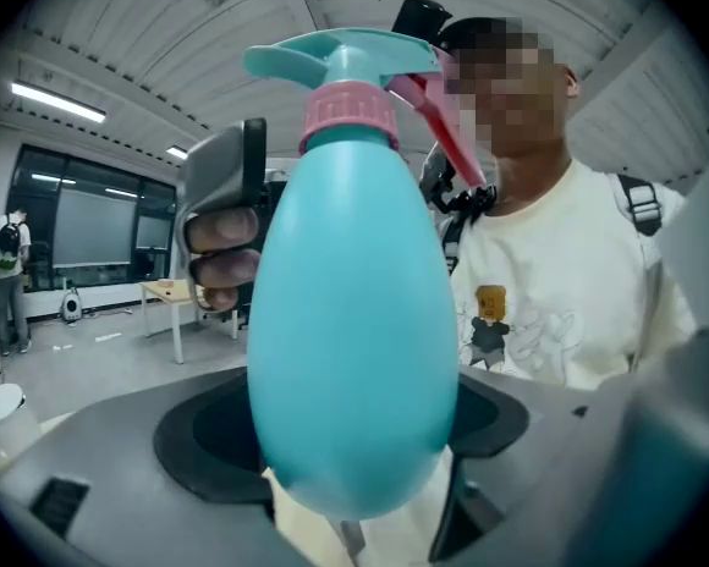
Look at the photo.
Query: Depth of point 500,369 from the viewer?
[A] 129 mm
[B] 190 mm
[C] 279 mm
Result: B
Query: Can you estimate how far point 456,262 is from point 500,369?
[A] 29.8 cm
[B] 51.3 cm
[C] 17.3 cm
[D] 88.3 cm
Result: C
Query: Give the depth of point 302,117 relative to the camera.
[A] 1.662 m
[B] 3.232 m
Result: A
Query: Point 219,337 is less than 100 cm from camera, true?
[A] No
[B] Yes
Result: A
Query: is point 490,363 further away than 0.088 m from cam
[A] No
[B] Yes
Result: B
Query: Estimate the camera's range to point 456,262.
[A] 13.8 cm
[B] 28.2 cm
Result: B
